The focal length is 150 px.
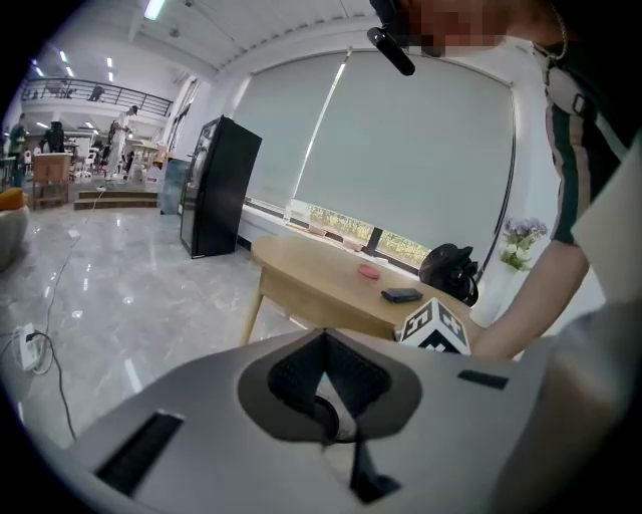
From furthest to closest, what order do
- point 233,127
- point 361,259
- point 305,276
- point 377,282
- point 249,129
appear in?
1. point 249,129
2. point 233,127
3. point 361,259
4. point 377,282
5. point 305,276

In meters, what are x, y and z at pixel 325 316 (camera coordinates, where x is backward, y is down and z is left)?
(-0.369, 0.159, -0.013)

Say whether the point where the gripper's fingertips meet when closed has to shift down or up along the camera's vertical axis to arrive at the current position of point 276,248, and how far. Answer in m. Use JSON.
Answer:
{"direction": "up", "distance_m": 0.072}

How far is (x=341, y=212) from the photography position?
126.2 cm

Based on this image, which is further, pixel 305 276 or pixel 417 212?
pixel 417 212

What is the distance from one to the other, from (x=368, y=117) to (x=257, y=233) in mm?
1503

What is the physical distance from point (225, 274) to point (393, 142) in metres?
1.670

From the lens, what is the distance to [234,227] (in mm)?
1235

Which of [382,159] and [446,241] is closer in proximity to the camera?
[446,241]

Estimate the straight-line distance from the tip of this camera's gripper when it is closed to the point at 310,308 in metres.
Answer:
0.288

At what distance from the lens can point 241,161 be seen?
1011mm

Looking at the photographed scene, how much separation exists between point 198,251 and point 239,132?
97.9cm

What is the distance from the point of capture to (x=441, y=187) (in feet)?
2.984

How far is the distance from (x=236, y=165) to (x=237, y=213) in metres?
0.404

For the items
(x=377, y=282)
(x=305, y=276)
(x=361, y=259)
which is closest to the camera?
(x=305, y=276)

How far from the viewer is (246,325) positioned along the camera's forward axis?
505mm

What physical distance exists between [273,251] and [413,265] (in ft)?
3.805

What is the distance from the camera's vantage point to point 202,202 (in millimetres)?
897

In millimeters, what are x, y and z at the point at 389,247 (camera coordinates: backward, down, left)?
(-1244, -59, -600)

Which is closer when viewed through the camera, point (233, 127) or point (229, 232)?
point (233, 127)

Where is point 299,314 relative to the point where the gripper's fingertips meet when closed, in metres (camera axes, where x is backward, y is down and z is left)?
(-0.292, 0.115, 0.067)

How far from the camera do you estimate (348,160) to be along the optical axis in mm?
1173

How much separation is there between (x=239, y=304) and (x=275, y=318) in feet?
0.738

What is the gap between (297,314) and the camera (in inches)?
15.93

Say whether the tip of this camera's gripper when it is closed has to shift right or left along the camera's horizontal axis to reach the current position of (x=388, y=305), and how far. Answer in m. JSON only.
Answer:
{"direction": "right", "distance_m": 0.162}

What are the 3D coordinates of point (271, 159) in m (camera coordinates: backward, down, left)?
(-1.515, -1.085, 0.560)

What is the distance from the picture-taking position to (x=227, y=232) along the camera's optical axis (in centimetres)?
119.0
